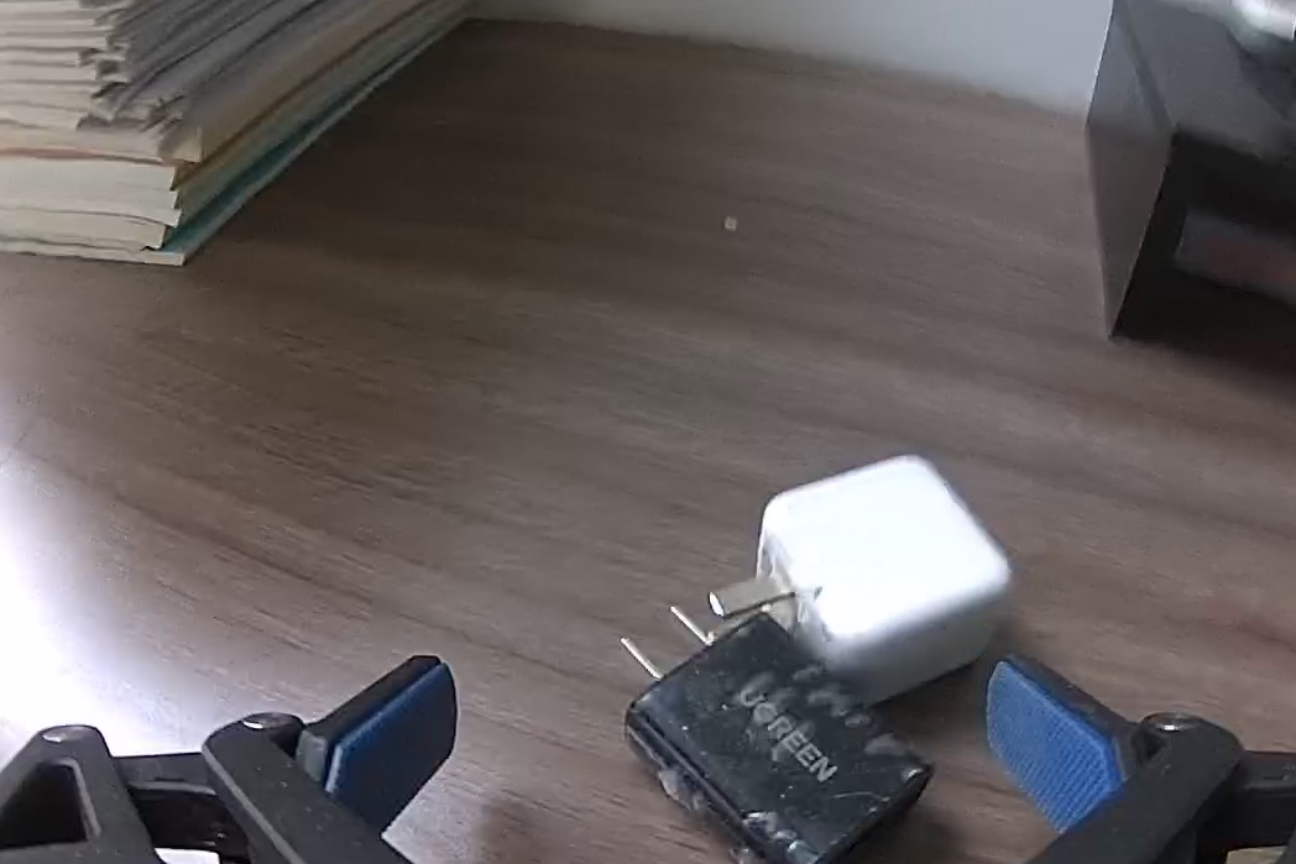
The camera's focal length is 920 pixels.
* **width (the white charger cube at (883, 576)):** 0.05 meters.
* **closer to viewer the white charger cube at (883, 576) vs the black plug adapter at (778, 765):** The black plug adapter.
